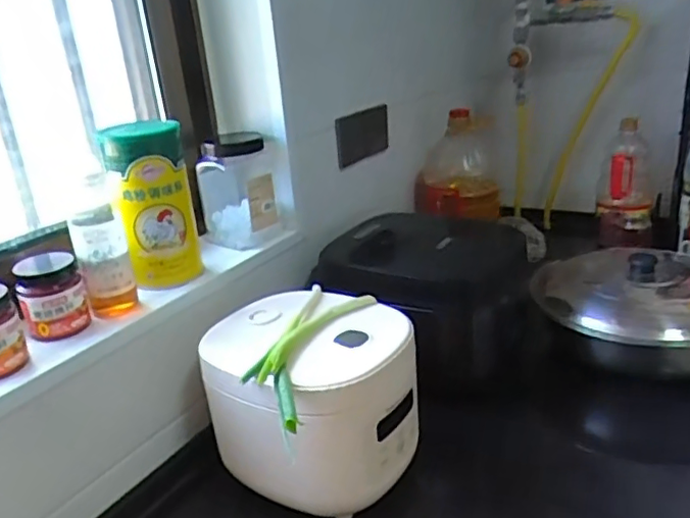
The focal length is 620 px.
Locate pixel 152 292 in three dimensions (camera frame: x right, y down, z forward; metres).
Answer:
(-0.243, 0.042, 0.780)

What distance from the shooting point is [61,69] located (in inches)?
36.01

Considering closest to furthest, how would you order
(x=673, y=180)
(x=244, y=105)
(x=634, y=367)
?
(x=634, y=367) → (x=244, y=105) → (x=673, y=180)

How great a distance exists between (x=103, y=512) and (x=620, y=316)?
0.717 meters

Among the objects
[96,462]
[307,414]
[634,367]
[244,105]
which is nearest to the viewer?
[307,414]

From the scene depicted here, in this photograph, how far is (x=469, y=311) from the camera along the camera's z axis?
833 millimetres

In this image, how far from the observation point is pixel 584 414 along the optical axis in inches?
35.82

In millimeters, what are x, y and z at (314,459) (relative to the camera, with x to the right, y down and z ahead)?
(-32, 215, 662)

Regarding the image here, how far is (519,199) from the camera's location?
2.225 m

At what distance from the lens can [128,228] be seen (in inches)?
29.54

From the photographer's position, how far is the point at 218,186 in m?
0.907

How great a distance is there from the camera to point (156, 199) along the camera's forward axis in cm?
76.4

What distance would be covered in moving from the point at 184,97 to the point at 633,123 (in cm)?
105.5

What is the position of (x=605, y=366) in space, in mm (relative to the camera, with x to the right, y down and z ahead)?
(369, 153, 874)

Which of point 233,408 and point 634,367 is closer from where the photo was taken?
point 233,408

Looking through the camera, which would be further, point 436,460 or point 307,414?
point 436,460

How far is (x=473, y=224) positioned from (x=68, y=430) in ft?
2.093

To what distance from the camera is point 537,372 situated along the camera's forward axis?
2.914ft

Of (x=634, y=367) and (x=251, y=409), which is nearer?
(x=251, y=409)

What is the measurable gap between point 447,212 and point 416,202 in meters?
0.074

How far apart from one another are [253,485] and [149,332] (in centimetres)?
21.9

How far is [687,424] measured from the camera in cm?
95.7

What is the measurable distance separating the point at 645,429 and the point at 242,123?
77.5 centimetres
